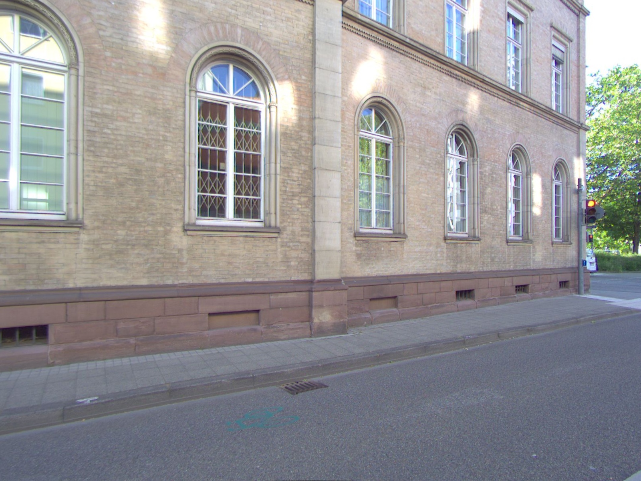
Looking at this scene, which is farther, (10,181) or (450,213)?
(450,213)

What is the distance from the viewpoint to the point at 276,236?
6.67 meters

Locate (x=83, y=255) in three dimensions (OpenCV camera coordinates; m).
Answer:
(-3.21, 0.20, 5.30)

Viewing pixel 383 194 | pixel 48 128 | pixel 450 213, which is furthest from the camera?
pixel 450 213

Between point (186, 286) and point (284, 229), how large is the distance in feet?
6.03

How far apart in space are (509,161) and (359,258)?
24.6 feet

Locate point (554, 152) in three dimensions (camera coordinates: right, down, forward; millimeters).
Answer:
(8118, -2921, 13802)

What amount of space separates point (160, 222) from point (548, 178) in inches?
501

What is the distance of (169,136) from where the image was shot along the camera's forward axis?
230 inches

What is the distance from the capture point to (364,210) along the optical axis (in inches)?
340

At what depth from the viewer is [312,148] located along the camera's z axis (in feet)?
22.6

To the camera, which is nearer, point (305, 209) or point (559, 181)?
point (305, 209)

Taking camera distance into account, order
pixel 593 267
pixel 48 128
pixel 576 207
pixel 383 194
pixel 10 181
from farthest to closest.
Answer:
pixel 593 267, pixel 576 207, pixel 383 194, pixel 48 128, pixel 10 181

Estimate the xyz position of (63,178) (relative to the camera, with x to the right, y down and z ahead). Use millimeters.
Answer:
(-3445, -805, 5255)

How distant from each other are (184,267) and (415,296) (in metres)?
5.21

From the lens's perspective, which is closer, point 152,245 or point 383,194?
point 152,245

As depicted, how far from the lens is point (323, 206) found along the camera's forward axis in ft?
23.0

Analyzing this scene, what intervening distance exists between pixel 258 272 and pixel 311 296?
1.00 metres

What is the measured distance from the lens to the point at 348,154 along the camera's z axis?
7.84m

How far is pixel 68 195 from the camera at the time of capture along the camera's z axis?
521 cm

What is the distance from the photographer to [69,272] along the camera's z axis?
17.1ft

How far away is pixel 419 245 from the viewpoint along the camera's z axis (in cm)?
920

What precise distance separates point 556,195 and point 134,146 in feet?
46.9
